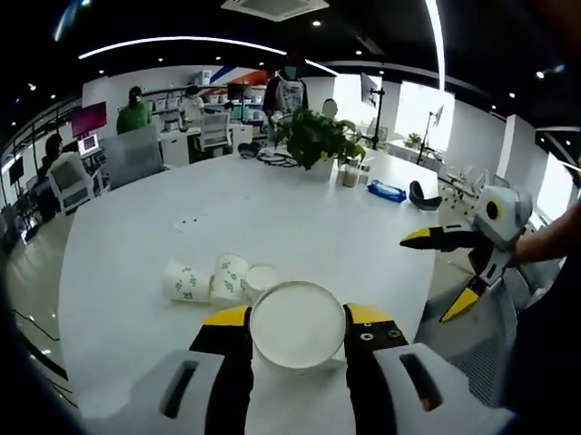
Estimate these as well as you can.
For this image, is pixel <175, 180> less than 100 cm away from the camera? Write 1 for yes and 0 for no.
1
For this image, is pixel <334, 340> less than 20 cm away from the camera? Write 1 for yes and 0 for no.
1
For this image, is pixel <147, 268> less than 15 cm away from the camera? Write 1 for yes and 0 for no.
0
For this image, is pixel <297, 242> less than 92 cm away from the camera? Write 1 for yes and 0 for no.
1
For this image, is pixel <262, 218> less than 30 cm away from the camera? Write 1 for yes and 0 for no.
0
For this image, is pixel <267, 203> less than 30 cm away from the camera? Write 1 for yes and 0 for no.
0
